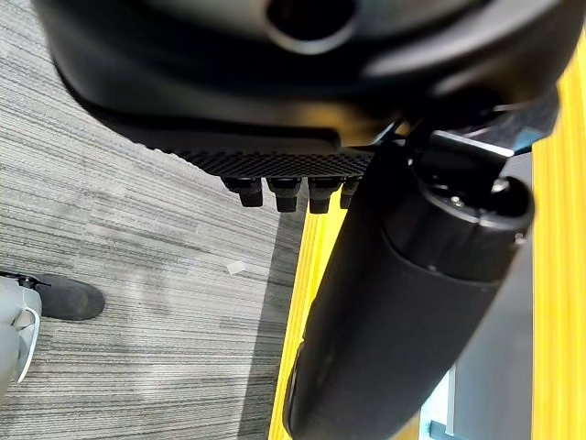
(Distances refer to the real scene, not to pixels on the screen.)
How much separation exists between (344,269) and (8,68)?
72.2cm

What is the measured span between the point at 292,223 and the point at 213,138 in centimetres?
73.5

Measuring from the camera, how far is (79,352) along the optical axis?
50.6 centimetres

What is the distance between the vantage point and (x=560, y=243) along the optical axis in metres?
0.28

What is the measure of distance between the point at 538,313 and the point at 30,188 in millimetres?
750

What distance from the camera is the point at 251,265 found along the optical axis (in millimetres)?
718

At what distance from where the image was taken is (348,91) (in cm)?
5.5

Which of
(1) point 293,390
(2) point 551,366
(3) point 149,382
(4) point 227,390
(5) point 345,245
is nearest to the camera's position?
(5) point 345,245

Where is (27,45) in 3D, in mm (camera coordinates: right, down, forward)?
(-503, -337, 482)

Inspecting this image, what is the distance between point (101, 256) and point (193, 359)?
0.29 meters

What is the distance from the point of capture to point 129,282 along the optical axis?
55.6 centimetres

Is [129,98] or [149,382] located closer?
[129,98]

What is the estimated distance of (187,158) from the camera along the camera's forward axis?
84 mm

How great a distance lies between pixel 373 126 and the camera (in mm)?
61

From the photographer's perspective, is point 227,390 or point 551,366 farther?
point 227,390

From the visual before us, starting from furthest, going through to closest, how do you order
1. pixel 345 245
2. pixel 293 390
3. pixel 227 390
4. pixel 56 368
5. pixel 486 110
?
pixel 227 390
pixel 56 368
pixel 293 390
pixel 345 245
pixel 486 110

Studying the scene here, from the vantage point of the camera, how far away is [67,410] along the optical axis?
1.614 ft

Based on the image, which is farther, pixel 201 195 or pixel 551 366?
pixel 201 195

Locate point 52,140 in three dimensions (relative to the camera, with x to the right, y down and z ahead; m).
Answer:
(-0.458, -0.166, 0.497)

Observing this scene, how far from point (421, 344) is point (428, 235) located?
0.03 meters

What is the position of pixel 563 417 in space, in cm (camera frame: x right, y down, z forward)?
(22.6, 16.3, 24.5)

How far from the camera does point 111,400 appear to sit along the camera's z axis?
531 mm
